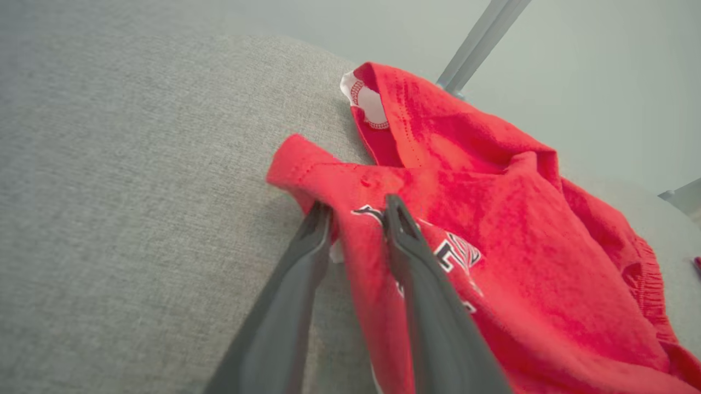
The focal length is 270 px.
<question>How far does the camera sit from pixel 168,52?</question>
<answer>around 6.8in</answer>
<question>How far does pixel 172,53 lie from the point of view of this shot?</question>
<answer>around 6.9in</answer>
<question>Pixel 629,14 — depth?</question>
<answer>around 17.0in</answer>
<question>In this picture, how far from the camera is pixel 480,23?</question>
<answer>around 18.7in</answer>
<question>depth from camera for pixel 232,103</question>
<answer>around 6.5in</answer>
<question>From where the camera is, is pixel 174,171 the more distant one compared to pixel 322,130?</question>
<answer>no</answer>
